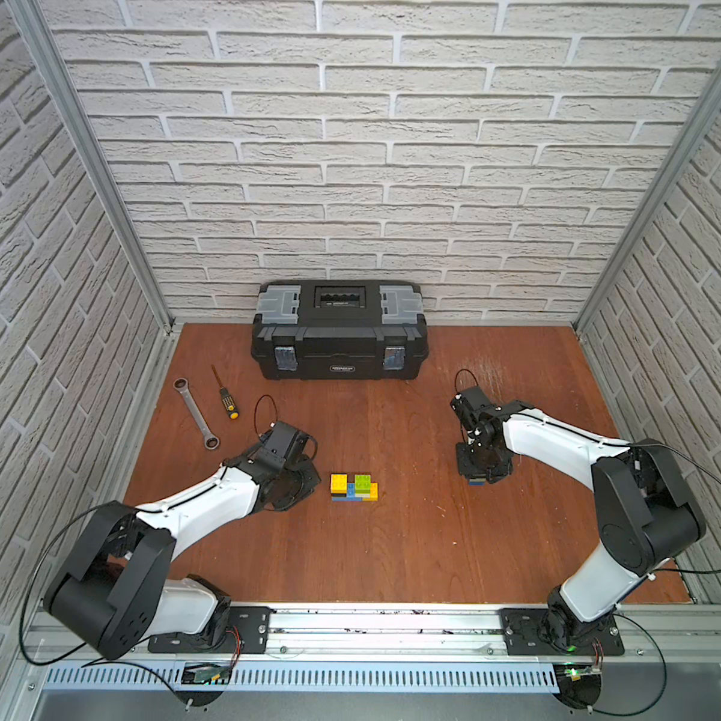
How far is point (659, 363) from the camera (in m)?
0.95
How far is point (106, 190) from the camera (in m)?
0.94
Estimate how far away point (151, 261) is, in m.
1.12
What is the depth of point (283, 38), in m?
0.75
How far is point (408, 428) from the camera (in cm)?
102.0
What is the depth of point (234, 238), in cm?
107.0
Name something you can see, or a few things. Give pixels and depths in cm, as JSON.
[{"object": "silver combination wrench", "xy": [210, 441], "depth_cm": 98.6}, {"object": "yellow black screwdriver", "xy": [228, 403], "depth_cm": 102.5}, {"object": "black plastic toolbox", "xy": [303, 330], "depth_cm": 97.0}, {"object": "white slotted cable duct", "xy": [130, 677], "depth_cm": 71.4}, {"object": "aluminium base rail", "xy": [309, 635], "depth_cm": 77.1}]
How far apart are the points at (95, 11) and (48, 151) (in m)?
0.24
